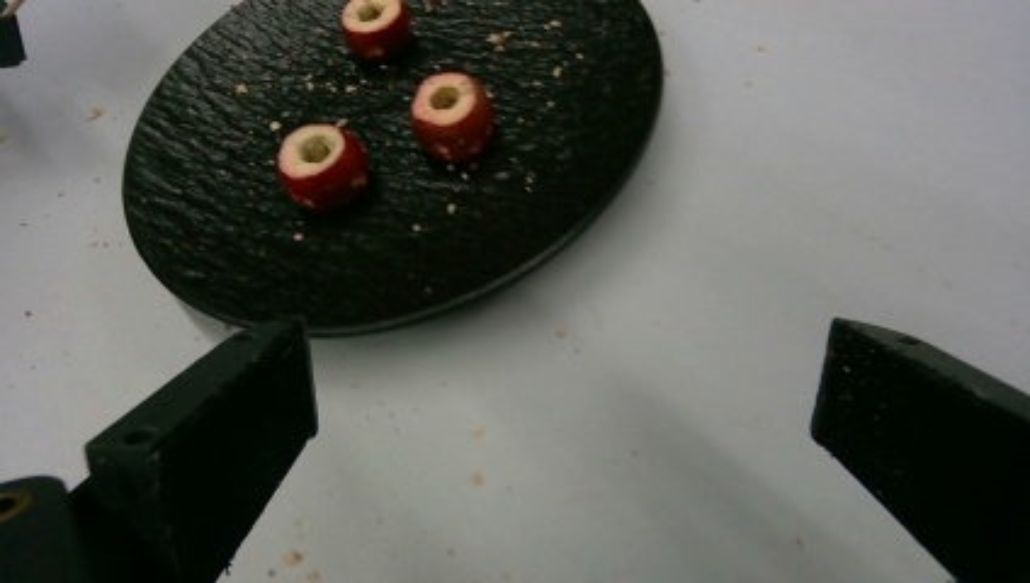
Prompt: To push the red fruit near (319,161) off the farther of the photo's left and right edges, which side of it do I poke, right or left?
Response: left

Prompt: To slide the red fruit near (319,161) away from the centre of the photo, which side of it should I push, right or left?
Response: right

